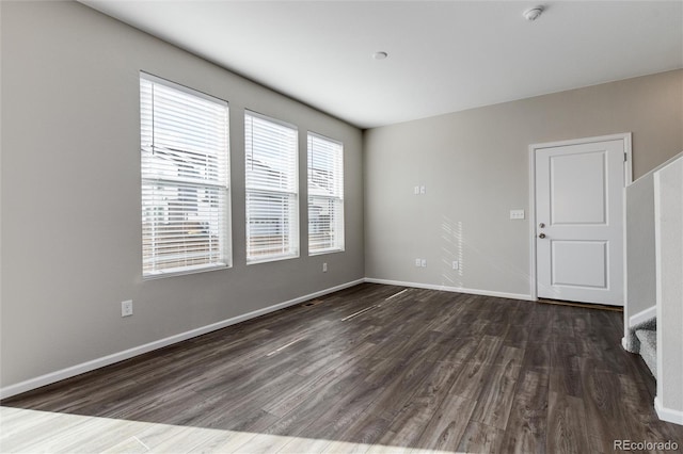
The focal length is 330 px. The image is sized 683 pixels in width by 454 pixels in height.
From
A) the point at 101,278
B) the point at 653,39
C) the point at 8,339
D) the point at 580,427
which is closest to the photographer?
the point at 580,427

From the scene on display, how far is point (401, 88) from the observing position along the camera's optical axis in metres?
4.09

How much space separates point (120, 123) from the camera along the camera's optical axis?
265cm

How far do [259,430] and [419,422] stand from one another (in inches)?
34.5

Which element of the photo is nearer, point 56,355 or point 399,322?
point 56,355

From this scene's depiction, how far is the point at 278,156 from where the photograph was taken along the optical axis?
4164 mm

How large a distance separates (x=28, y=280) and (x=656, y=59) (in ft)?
19.5

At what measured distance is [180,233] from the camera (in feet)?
10.1

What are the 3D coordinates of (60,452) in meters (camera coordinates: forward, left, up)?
(1.59, 1.37, -1.10)

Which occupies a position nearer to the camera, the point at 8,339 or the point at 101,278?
the point at 8,339

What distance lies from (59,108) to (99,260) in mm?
1136

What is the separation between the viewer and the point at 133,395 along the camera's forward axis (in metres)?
2.11

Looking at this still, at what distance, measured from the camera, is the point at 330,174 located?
5184 millimetres

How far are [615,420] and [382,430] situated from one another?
1.29 metres

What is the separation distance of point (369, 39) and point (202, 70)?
169cm

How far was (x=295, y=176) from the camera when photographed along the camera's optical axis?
442 cm

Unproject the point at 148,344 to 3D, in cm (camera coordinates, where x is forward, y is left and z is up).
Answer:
(282, 167, -102)

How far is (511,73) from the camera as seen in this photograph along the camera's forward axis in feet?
12.0

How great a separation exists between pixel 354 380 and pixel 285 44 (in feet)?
9.61

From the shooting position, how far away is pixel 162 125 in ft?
9.69

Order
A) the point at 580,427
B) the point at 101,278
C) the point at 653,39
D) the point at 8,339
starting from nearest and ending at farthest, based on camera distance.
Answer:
1. the point at 580,427
2. the point at 8,339
3. the point at 101,278
4. the point at 653,39

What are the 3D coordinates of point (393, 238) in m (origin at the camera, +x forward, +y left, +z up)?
(5.64, -0.90, -0.19)

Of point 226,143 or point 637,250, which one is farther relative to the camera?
point 226,143
